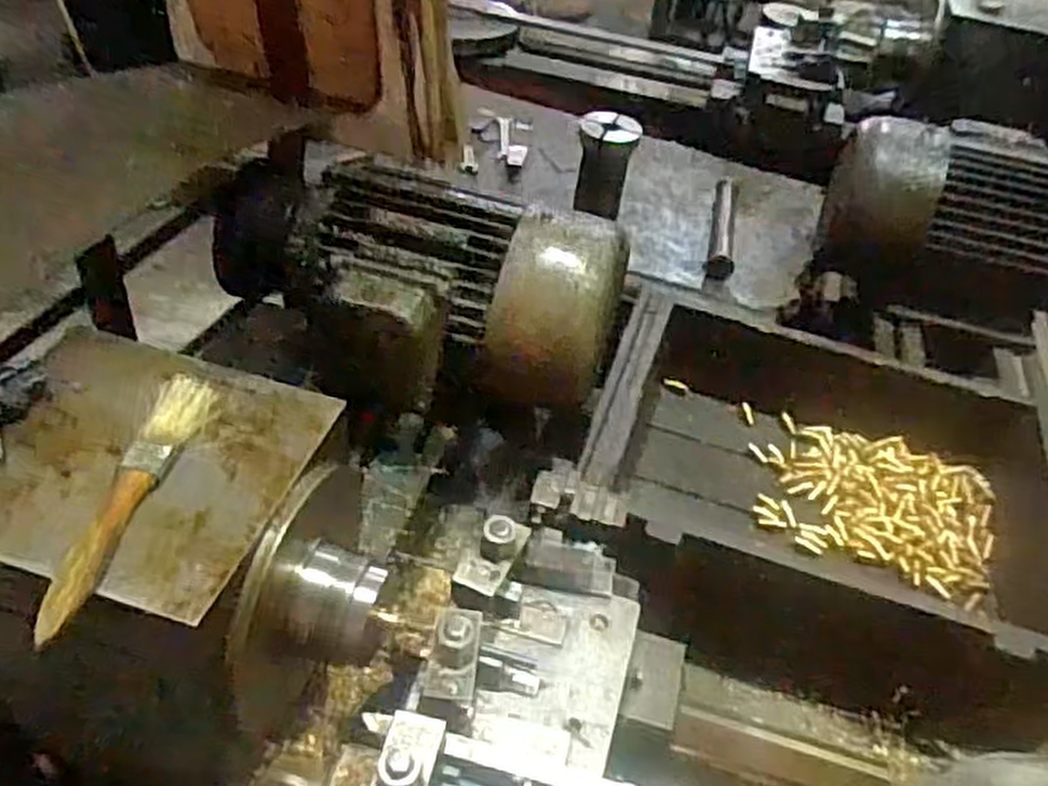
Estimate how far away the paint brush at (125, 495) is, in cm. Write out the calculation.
Opposite edges: (207, 382), (33, 639)
Real size parallel to the image plane ≈ 14.8 cm
Size in the image = √((207 − 33)² + (639 − 382)²) = 310 px
Focal length ≈ 860 px
Depth = focal length × real size / size in the image = 860 × 14.8 / 310 = 41.1 cm
